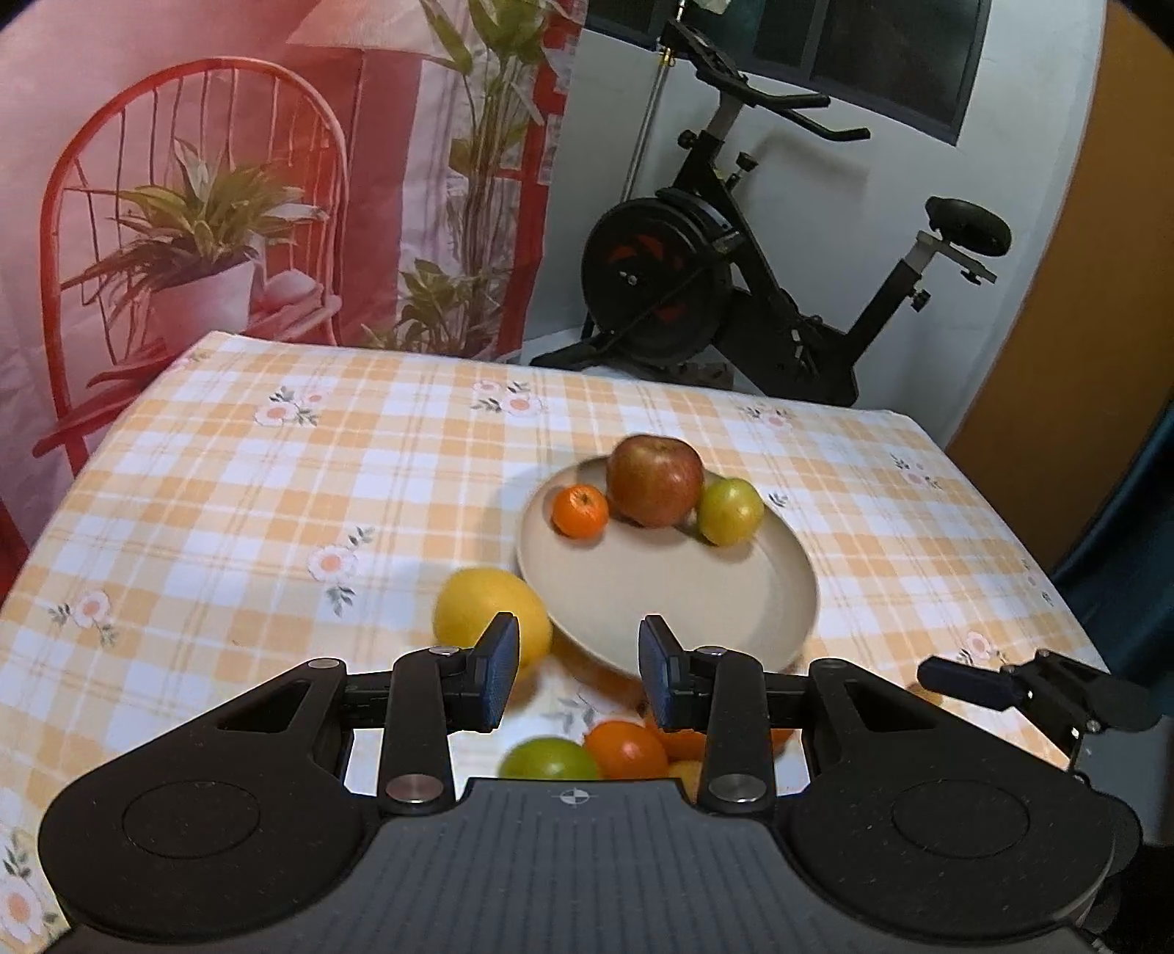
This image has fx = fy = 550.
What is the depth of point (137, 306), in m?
0.412
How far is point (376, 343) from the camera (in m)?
0.801
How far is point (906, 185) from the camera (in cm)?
105.7
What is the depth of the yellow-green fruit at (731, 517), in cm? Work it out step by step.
Physical span ≈ 4.4 cm
Opposite edges: (714, 483), (743, 541)
Apparent span = √((743 − 714)² + (541 − 483)²) = 65 px
Distance = focal length × physical span ÷ apparent span = 550 × 4.4 ÷ 65 = 37.2 cm
